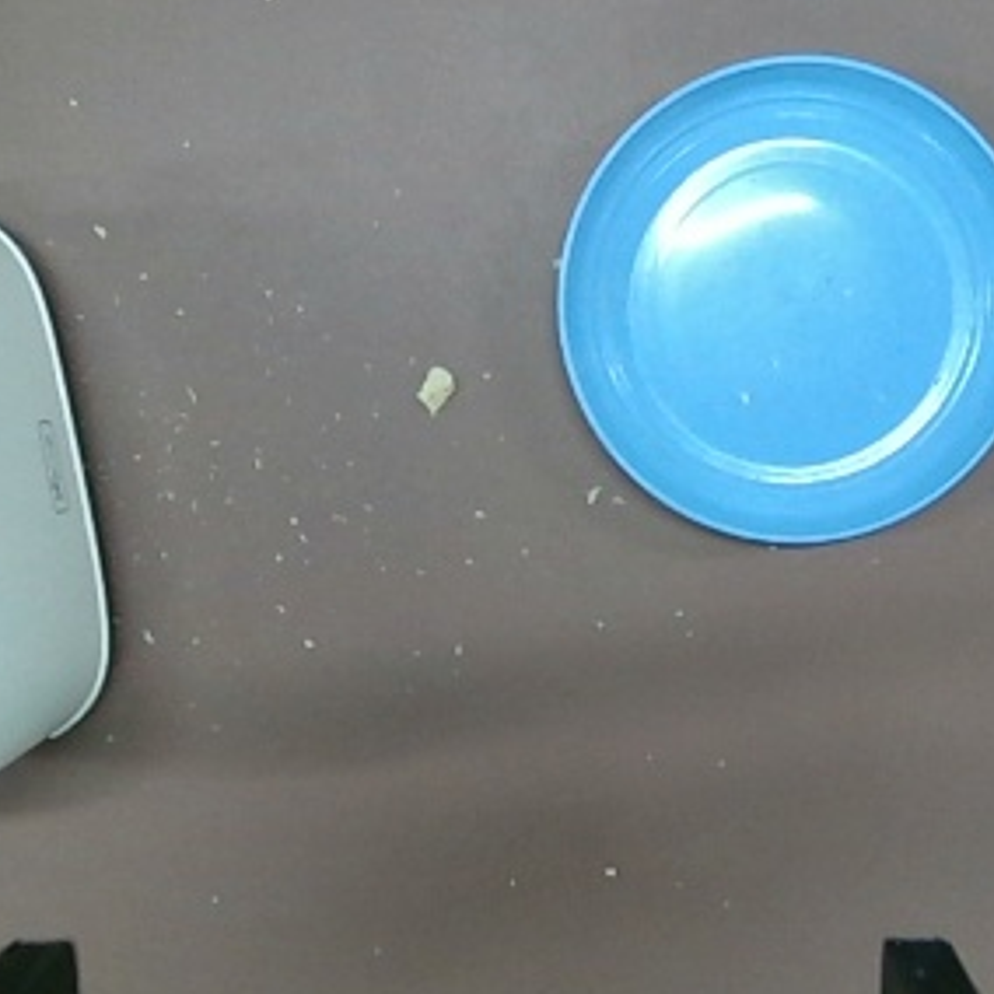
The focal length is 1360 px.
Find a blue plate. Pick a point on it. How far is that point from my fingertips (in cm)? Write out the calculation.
Where the fingertips would meet: at (486, 968), depth ≈ 16.4 cm
Blue plate: at (796, 264), depth ≈ 57.0 cm
Forward = object depth - fingertip depth = 57.0 - 16.4 = 40.6 cm
Right of the fingertips ≈ 10.5 cm
Down from the fingertips ≈ -14.3 cm
Distance = √(forward² + right² + down²) = √(40.6² + 10.5² + (-14.3)²) = 44.3 cm
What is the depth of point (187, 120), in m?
0.573
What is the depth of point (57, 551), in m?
0.537
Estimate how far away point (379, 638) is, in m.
0.592
